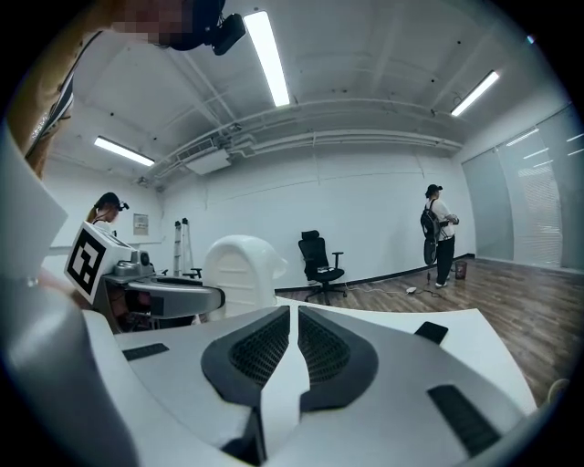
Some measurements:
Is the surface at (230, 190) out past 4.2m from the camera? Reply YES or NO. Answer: NO
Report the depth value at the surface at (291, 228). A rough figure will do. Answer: Somewhere near 2.6m.
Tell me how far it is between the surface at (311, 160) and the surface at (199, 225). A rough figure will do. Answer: Around 2.9m.
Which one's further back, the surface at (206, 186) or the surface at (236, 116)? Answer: That would be the surface at (206, 186).
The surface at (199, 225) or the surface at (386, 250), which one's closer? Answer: The surface at (386, 250) is nearer the lens.
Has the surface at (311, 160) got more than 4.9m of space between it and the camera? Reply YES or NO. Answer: NO
